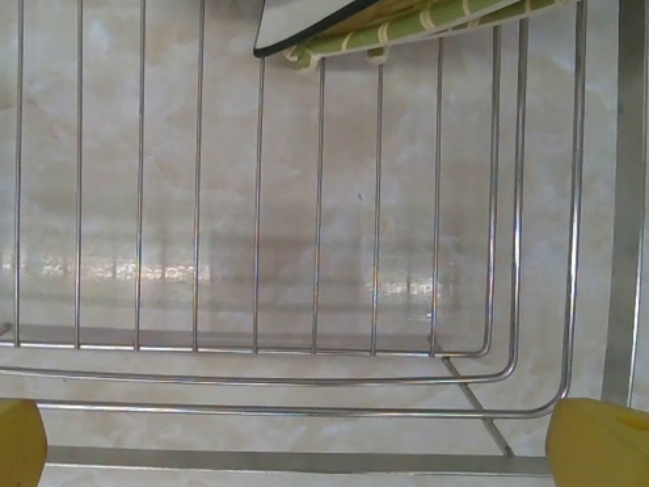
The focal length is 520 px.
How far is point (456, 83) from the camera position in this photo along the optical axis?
286 mm

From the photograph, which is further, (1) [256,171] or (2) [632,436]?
(1) [256,171]

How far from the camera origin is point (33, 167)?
0.270 metres

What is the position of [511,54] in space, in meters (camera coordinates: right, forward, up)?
(0.104, 0.288, 0.105)

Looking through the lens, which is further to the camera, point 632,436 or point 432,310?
point 432,310

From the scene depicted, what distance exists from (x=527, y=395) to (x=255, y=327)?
0.517ft

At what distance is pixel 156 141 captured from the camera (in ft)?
0.901

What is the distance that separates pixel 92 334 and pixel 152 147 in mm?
107

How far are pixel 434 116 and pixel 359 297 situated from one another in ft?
0.353

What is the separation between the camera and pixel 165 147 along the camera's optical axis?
27.5 centimetres

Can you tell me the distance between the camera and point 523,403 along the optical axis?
11.69 inches

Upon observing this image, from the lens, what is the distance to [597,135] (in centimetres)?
29.3

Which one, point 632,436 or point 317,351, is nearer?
point 632,436

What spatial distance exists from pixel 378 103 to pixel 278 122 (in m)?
0.056

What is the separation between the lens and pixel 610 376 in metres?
0.191

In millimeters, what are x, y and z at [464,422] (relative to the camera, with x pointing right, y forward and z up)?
(78, 295, -100)

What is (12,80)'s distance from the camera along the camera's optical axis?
267 millimetres

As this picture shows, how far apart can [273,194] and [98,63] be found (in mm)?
119

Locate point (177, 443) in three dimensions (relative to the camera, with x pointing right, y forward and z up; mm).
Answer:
(-81, 283, -110)

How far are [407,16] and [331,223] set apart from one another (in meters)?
0.120

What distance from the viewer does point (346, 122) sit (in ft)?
0.926
